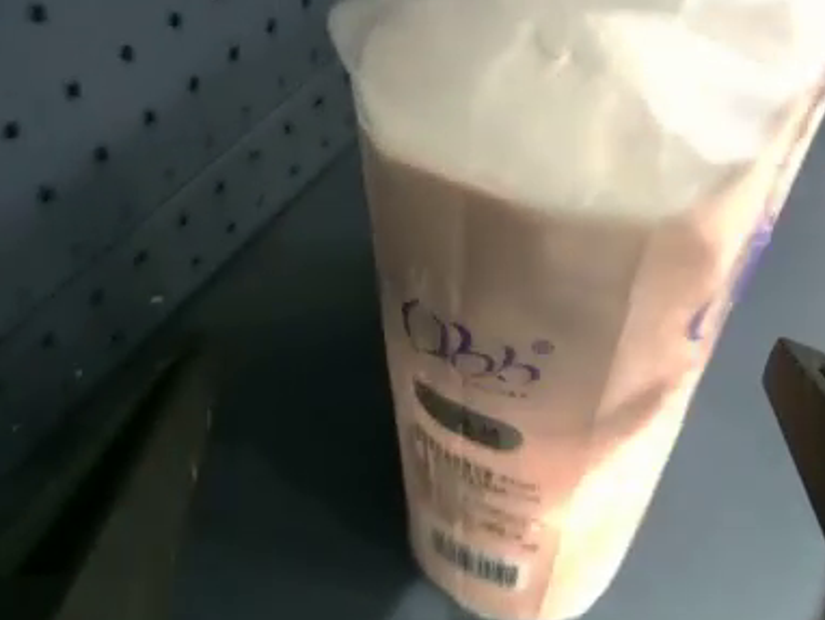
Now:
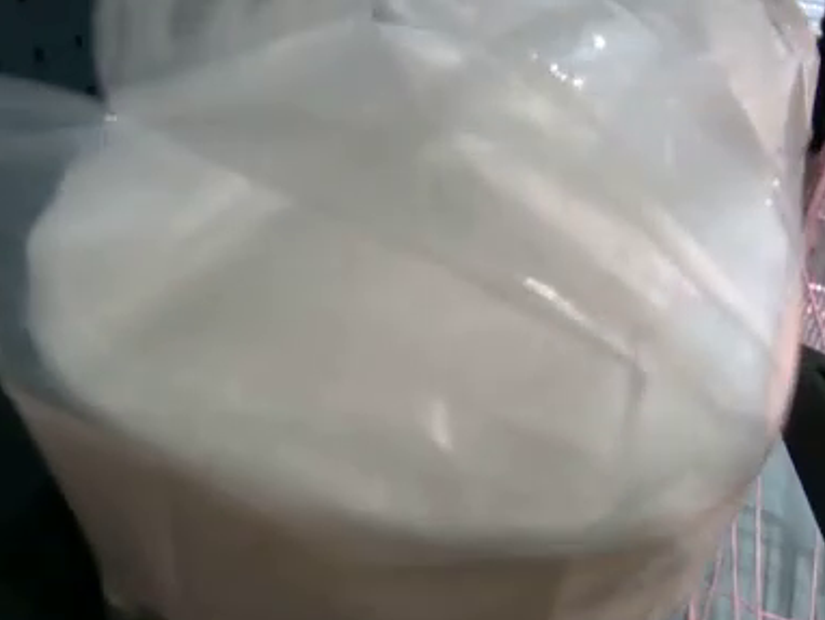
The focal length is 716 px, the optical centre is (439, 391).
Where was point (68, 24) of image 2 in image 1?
out of view
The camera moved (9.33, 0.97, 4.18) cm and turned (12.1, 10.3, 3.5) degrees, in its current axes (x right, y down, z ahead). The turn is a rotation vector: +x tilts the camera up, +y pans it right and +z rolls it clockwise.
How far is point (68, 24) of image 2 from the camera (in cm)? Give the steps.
Same point in image 1: out of view, so can't triangulate
Depth: about 34.2 cm
